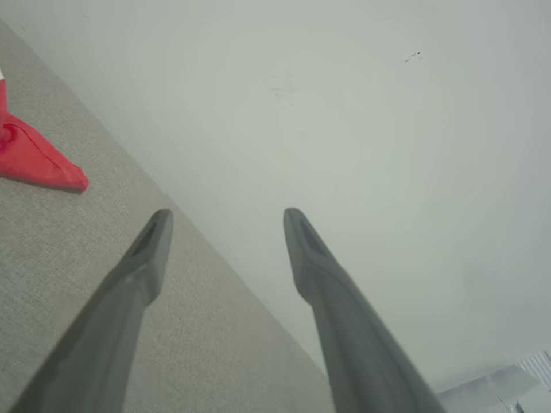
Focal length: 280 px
1. Guess how far pixel (x=505, y=159) is from the lens. In cm, please. Leave out the unit.
70.2
2. For this image, determine the depth of pixel (x=478, y=17). In cm, please. Leave out the unit.
55.5
3. Along the viewing direction, how far away is pixel (x=216, y=240)? In cm, please. Leave out the unit.
69.4
4. Which of pixel (x=256, y=179) and pixel (x=146, y=129) is at the greater distance from the camera?
pixel (x=256, y=179)
